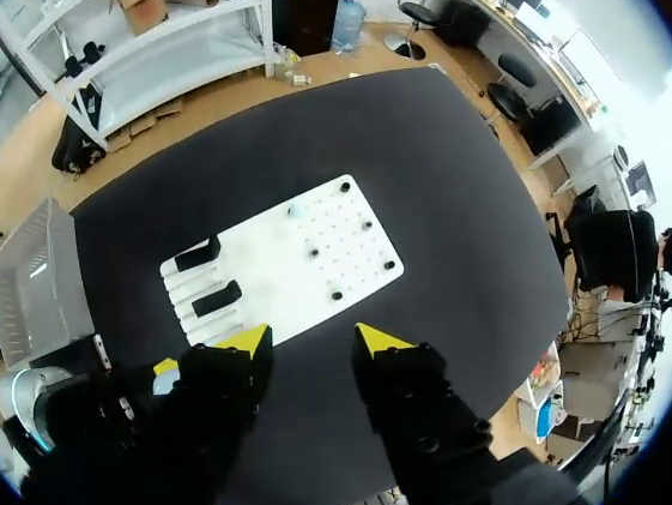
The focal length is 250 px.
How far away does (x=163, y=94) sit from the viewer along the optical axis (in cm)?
94.6

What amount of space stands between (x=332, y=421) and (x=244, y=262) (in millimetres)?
245

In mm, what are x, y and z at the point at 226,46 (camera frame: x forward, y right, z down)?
(1047, -644, -1246)

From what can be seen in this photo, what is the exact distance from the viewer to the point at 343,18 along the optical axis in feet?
3.472

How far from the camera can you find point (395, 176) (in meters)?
0.369

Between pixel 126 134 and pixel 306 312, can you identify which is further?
pixel 126 134

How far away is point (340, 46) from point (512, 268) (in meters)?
1.700

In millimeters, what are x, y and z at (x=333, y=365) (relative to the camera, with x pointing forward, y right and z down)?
(303, -2, 145)

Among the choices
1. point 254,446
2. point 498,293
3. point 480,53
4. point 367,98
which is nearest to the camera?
point 254,446

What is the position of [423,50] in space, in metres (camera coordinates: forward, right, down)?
(1.451, 0.733, -1.576)

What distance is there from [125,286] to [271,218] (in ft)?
0.800

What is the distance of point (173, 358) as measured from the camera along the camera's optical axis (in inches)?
10.49

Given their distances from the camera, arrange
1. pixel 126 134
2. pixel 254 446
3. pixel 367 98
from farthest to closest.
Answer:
1. pixel 126 134
2. pixel 367 98
3. pixel 254 446

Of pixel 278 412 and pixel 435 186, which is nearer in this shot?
pixel 278 412

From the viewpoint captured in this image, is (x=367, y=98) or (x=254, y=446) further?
(x=367, y=98)

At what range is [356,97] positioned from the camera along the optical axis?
39.0 centimetres

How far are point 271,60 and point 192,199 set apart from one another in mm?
1302

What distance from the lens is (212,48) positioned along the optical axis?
3.372 ft

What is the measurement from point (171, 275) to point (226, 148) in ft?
0.665

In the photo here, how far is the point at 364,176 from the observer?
14.16 inches

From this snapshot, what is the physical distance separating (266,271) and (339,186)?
152 mm

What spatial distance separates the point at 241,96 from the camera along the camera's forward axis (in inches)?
45.90

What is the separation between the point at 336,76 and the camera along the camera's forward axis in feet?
4.187
